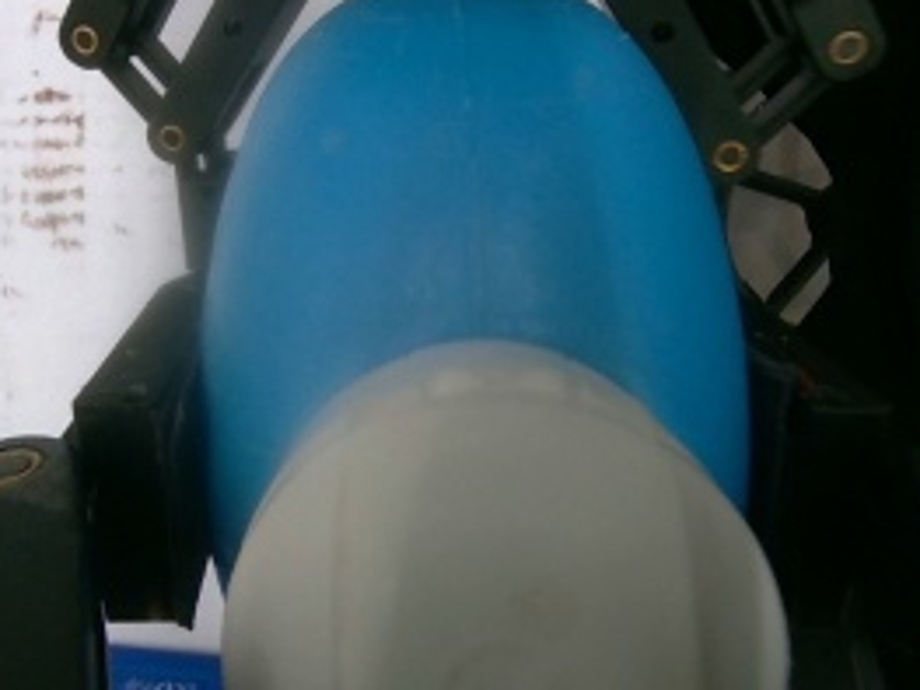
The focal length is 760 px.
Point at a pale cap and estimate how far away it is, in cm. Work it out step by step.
Pixel: (501, 551)
Edges: (253, 514), (739, 514)
Apparent size = 739 - 253 = 486 px
Physical size ≈ 3.5 cm
Distance from the camera = focal length × physical size / apparent size = 760 × 3.5 / 486 = 5.5 cm
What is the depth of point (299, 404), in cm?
7.0
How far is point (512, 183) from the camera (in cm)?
6.9
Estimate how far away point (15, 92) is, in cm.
34.1
